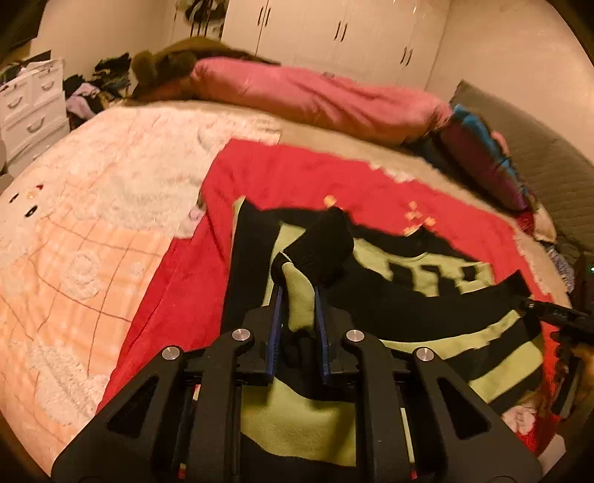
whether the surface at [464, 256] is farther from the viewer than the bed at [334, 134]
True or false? false
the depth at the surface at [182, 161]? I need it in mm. around 346 millimeters
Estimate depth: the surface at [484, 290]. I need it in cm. around 23.2 centimeters
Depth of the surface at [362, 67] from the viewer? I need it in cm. around 192.2 centimeters
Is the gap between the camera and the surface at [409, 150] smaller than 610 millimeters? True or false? false
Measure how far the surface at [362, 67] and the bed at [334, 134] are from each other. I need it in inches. around 82.1 inches
